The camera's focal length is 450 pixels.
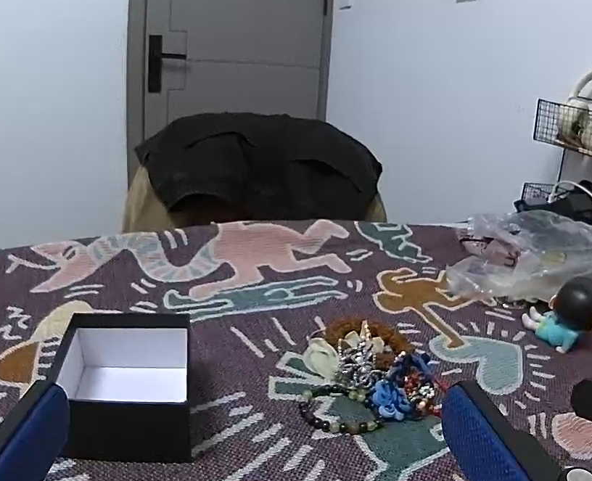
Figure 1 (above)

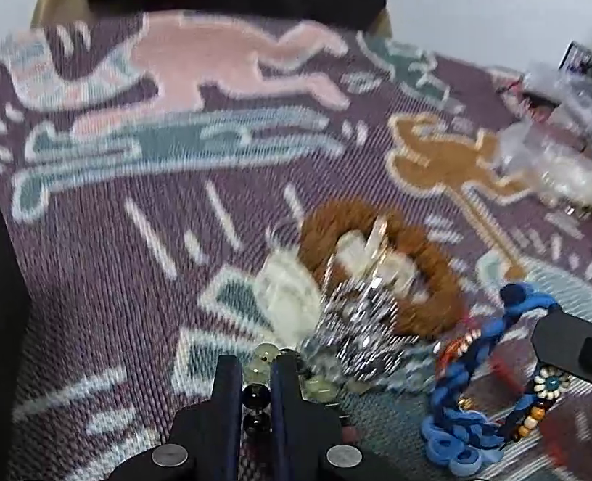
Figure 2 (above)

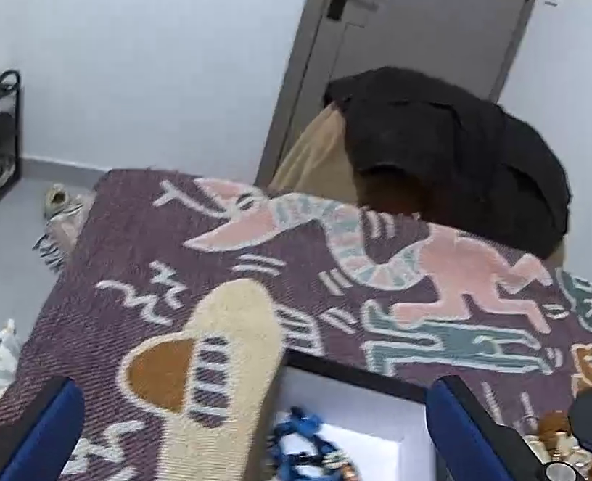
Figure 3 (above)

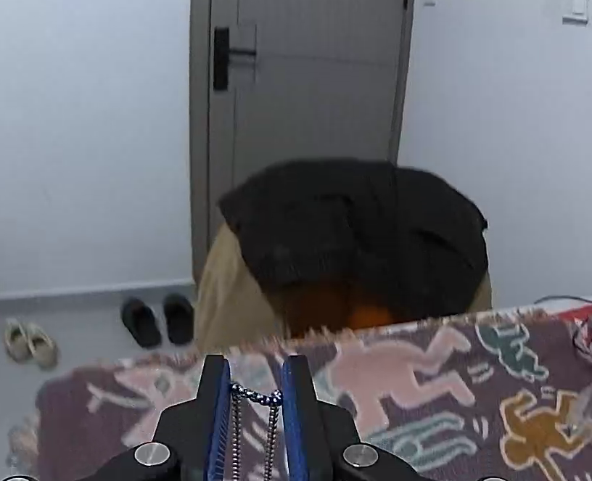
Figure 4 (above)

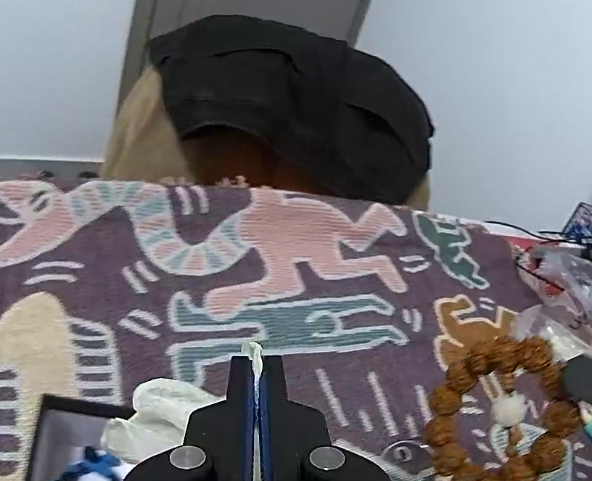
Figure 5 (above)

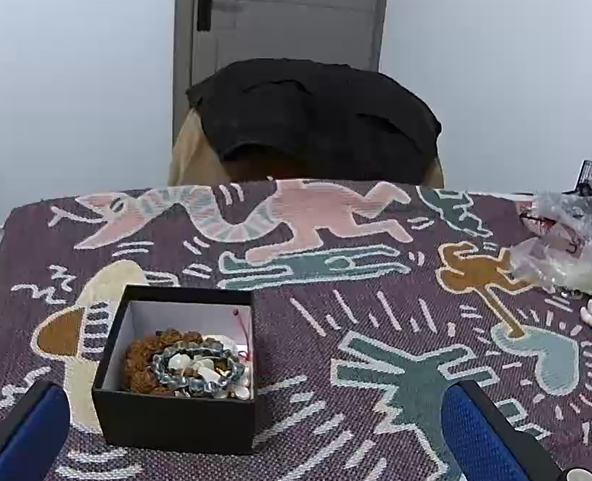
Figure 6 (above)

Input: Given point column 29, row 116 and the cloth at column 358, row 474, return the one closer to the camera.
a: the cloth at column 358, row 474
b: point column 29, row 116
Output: a
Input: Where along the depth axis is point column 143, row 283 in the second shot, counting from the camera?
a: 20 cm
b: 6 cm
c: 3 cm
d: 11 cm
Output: a
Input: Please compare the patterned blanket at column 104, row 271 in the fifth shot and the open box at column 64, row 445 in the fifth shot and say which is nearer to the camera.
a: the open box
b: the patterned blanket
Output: a
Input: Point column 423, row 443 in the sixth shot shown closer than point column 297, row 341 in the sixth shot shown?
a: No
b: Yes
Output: b
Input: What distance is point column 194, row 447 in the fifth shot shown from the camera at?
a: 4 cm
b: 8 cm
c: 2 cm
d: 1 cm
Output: b
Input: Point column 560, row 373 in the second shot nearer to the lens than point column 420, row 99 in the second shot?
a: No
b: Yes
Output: b
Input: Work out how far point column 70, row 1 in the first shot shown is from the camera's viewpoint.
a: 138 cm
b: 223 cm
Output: a
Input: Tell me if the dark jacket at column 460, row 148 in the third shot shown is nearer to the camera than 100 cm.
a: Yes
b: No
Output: a
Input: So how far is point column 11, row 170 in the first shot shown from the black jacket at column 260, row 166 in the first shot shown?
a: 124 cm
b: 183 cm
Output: a
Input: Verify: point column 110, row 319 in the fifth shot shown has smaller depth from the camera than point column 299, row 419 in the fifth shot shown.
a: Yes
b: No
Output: b
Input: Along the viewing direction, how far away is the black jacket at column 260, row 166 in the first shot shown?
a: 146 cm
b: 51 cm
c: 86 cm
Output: c
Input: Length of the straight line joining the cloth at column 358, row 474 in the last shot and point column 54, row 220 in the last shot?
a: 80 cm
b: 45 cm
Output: b
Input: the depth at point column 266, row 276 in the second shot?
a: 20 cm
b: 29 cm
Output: a
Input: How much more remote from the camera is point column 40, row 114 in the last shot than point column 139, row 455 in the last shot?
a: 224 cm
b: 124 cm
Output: b
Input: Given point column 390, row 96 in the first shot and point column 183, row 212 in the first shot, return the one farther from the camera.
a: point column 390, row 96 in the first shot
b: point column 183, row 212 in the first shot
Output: a
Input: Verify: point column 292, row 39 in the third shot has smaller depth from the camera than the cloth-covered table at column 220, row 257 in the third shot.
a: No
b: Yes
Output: a
